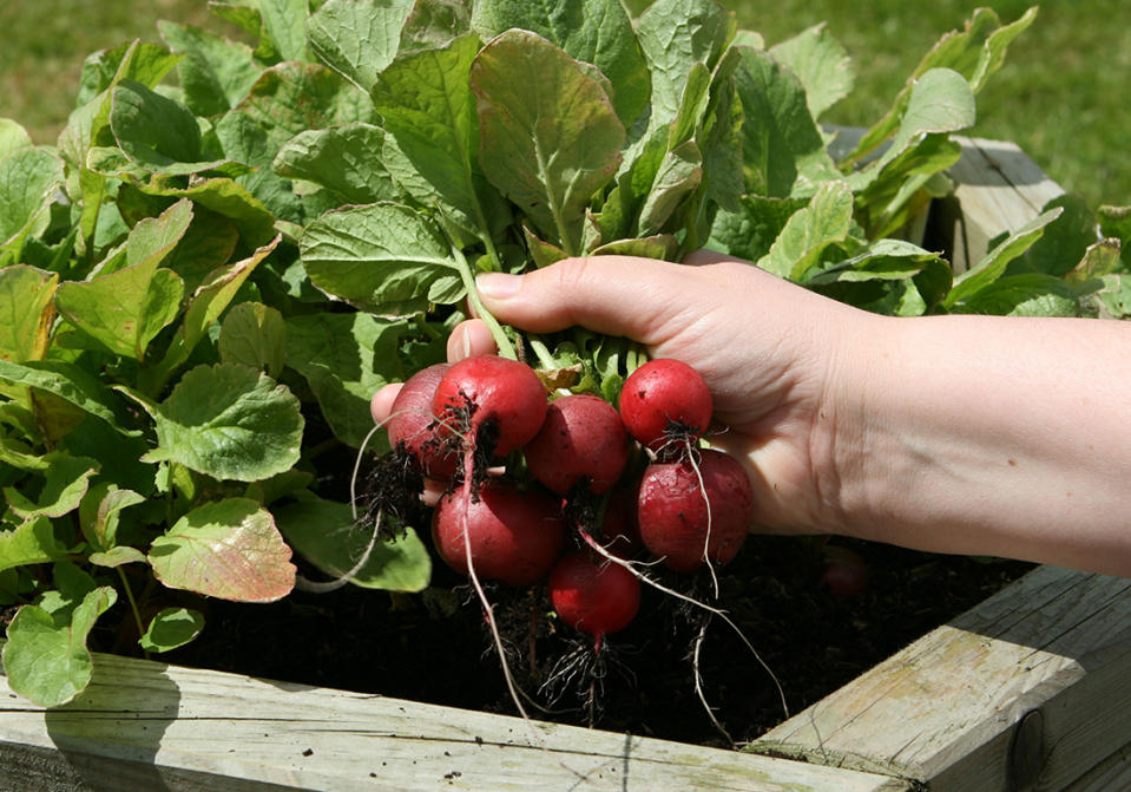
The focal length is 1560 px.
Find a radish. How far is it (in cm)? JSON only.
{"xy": [500, 531], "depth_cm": 44.2}
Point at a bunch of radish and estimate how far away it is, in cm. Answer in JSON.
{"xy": [571, 472], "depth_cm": 43.8}
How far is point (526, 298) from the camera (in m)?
0.48
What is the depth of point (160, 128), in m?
0.51
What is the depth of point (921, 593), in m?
0.55
